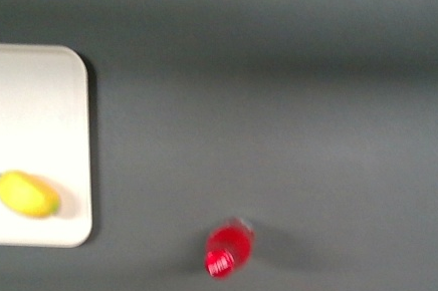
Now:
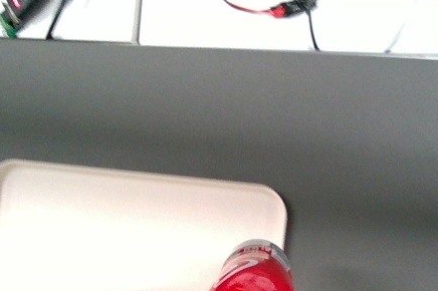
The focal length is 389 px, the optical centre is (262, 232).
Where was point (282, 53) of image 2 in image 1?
out of view
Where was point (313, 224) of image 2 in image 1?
[111, 77]
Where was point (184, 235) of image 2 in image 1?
[0, 97]
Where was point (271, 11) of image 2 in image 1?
out of view
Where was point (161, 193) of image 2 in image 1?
out of view
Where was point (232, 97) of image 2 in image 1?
out of view
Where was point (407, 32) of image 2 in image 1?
out of view
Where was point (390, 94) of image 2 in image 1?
out of view
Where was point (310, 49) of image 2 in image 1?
out of view
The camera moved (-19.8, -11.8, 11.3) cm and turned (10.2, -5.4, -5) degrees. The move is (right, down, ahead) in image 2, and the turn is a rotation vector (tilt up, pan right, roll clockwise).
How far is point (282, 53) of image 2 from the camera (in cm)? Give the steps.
Match in image 1: out of view, so can't triangulate
Depth by eye: about 46.5 cm
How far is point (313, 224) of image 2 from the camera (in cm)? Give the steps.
Match in image 1: (111, 77)
Lens distortion: small
With the camera's turn undone = (111, 77) rotated by (-10.2, 5.4, 5) degrees = (169, 146)
Shift in x = 169 - 313 = -144 px
Pixels from centre = 169 - 262 = -93 px
Depth = (focal length * move right - pixels from centre * move ahead) / shift = (389 * (-19.8) - (-93) * 11.3) / (-144) = (-7702.2 - (-1050.9)) / (-144) = -6651.3 / (-144) = 46.2 cm
